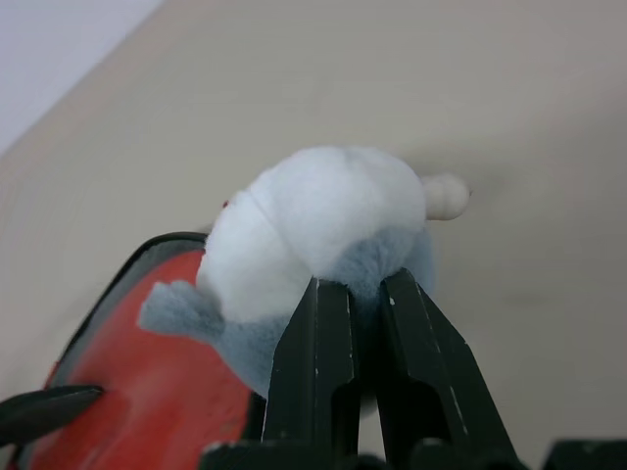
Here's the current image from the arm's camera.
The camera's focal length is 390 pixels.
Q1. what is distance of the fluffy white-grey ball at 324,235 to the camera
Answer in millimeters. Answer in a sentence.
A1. The camera is 81 mm from the fluffy white-grey ball at 324,235.

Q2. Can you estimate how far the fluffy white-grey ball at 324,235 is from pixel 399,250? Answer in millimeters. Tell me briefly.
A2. About 16 mm, straight-line.

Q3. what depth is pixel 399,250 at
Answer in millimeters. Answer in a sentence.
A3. I'd say 83 mm.

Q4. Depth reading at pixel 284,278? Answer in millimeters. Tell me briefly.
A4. Estimated at 92 mm.

